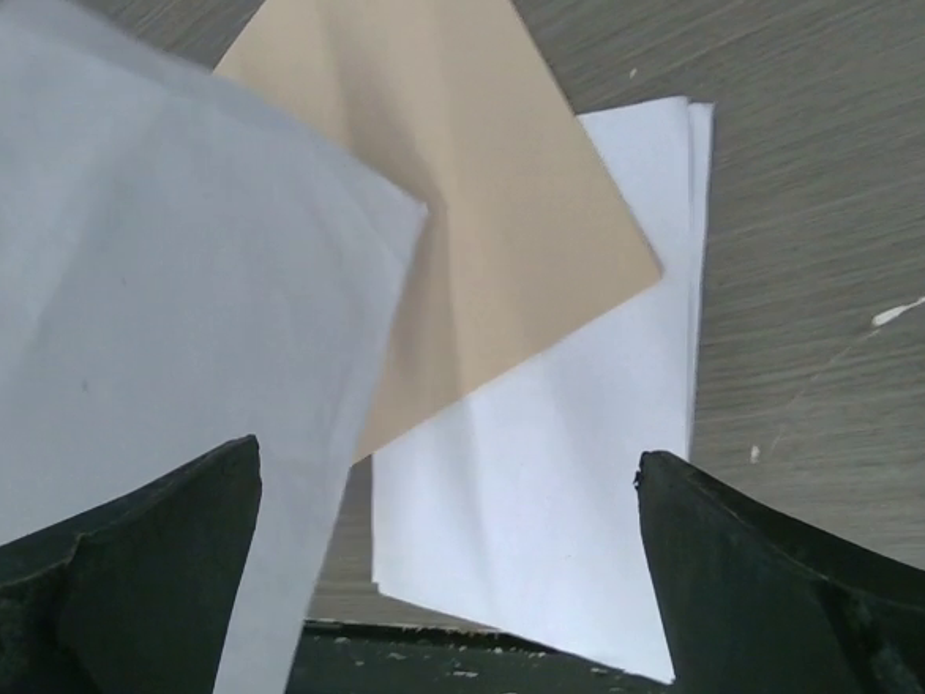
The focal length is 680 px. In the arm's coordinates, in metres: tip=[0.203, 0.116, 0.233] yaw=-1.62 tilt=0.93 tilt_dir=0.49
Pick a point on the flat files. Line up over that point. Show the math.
Flat files: pixel (557, 473)
Going straight down, the gripper lands at: (712, 371)
Offset right in the picture ≈ -0.082 m
Offset up in the picture ≈ -0.063 m
Picture right, in the arm's axes = (cos(yaw), sin(yaw)) = (cos(-1.62), sin(-1.62)) = (-0.049, -0.999)
Picture up, in the arm's axes = (-sin(yaw), cos(yaw)) = (0.999, -0.049)
Move = offset right × picture right + offset up × picture up = -0.082 × (-0.049, -0.999) + (-0.063) × (0.999, -0.049) = (-0.059, 0.085) m
Target = tip + move = (0.203, 0.116) + (-0.059, 0.085) = (0.144, 0.201) m
Length of the move = √((-0.059)² + 0.085²) = 0.103 m
Lined up already (within 0.02 m)? 0.103 ≥ 0.02, so no
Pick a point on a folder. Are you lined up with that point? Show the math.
Folder: pixel (479, 190)
Going straight down, the gripper lands at: (712, 371)
Offset right in the picture ≈ -0.132 m
Offset up in the picture ≈ 0.096 m
Picture right, in the arm's axes = (cos(yaw), sin(yaw)) = (cos(-1.62), sin(-1.62)) = (-0.049, -0.999)
Picture up, in the arm's axes = (-sin(yaw), cos(yaw)) = (0.999, -0.049)
Move = offset right × picture right + offset up × picture up = -0.132 × (-0.049, -0.999) + 0.096 × (0.999, -0.049) = (0.102, 0.127) m
Target = tip + move = (0.203, 0.116) + (0.102, 0.127) = (0.305, 0.243) m
Length of the move = √(0.102² + 0.127²) = 0.163 m
Lined up (within 0.02 m)? 0.163 ≥ 0.02, so no
